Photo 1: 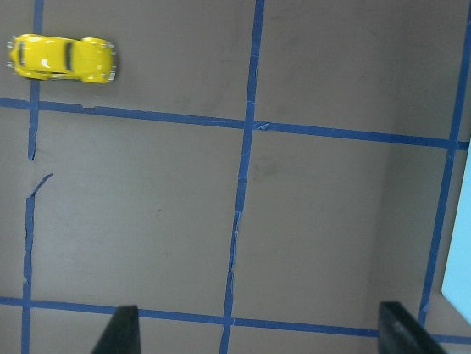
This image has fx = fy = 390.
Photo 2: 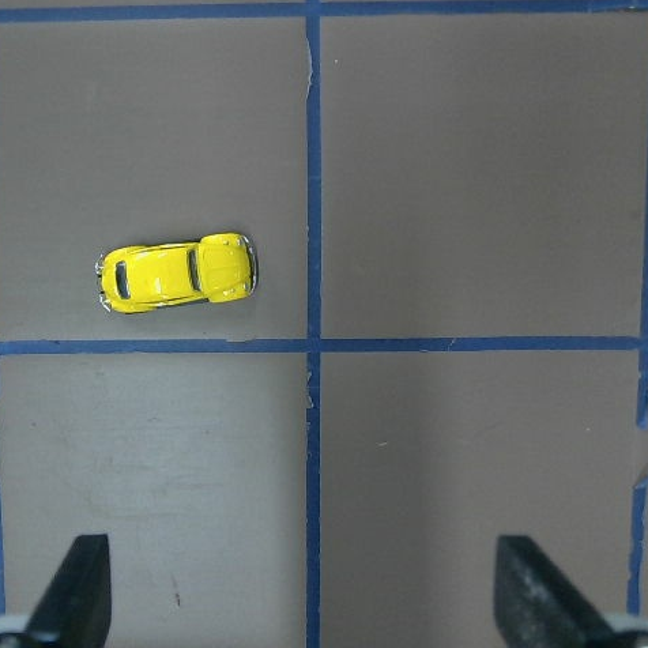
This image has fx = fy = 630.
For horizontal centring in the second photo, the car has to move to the right.
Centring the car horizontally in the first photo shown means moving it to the right.
